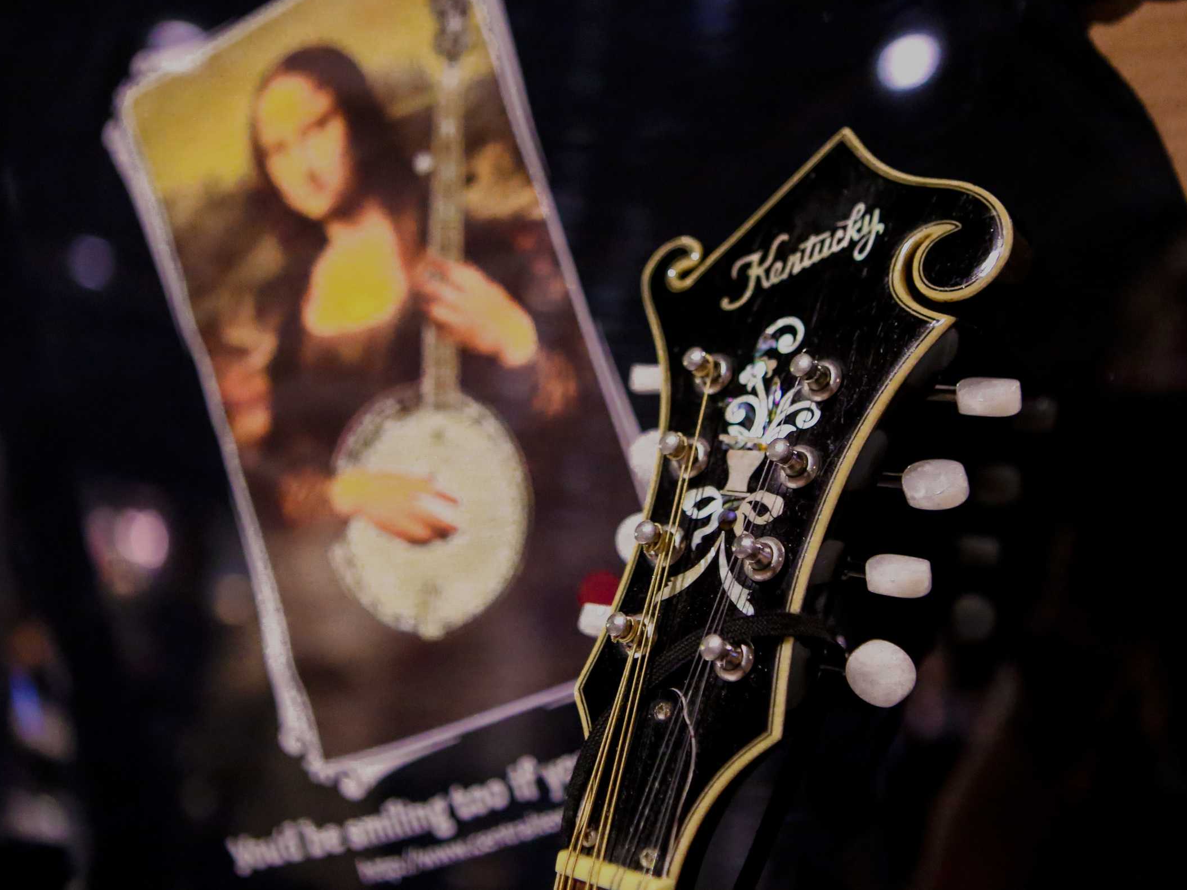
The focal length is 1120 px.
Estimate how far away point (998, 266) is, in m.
0.261
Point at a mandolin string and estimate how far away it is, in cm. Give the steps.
Pixel: (699, 666)
Edges: (657, 840), (767, 463)
Span in pixels = sqrt((767 - 657)**2 + (840 - 463)**2) = 393 px
Physical span ~ 9.8 cm
Depth = focal length * physical span / span in pixels = 1120 * 9.8 / 393 = 27.9 cm
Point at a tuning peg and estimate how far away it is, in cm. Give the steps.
Pixel: (983, 396)
Edges: (932, 394), (1022, 397)
Span in pixels = sqrt((1022 - 932)**2 + (397 - 394)**2) = 90 px
Physical span ~ 2.2 cm
Depth = focal length * physical span / span in pixels = 1120 * 2.2 / 90 = 27.4 cm
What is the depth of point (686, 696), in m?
0.281
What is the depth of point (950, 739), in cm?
33.1
